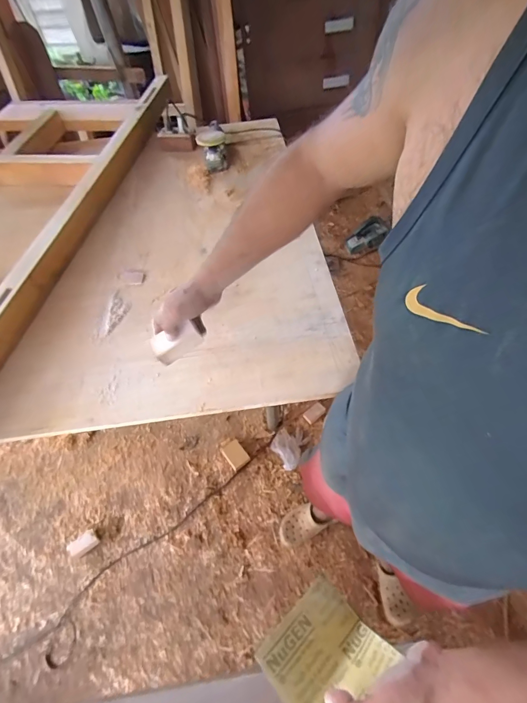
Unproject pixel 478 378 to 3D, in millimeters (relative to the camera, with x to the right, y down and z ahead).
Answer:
(132, 16, 211)

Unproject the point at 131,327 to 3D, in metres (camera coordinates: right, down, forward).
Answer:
(-0.295, -0.053, 0.769)

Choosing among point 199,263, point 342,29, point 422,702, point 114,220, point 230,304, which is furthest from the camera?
point 342,29

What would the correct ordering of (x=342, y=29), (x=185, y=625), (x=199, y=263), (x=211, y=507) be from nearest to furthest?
(x=199, y=263)
(x=185, y=625)
(x=211, y=507)
(x=342, y=29)

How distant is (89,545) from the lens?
1259 mm

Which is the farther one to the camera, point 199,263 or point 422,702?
point 199,263

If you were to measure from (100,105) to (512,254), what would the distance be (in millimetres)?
1530

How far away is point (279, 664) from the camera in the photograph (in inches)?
14.49

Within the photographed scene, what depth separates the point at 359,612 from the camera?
112.6cm

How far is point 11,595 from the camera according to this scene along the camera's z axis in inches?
46.94

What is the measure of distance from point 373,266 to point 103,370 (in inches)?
69.13

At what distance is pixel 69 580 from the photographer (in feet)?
3.939

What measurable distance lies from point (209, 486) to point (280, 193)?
122.6 cm

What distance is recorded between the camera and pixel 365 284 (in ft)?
6.562

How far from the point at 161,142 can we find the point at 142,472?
49.83 inches

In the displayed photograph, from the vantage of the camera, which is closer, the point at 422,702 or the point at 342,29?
the point at 422,702

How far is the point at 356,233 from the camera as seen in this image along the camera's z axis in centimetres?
210.7

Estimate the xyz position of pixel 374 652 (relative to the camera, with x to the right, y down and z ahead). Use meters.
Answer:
(0.119, 0.322, 0.368)

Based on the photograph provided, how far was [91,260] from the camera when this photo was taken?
2.931ft

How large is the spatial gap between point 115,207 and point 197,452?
3.224 ft

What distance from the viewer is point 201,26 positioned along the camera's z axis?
5.951ft

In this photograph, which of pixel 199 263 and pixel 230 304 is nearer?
pixel 230 304

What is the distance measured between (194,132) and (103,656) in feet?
5.781
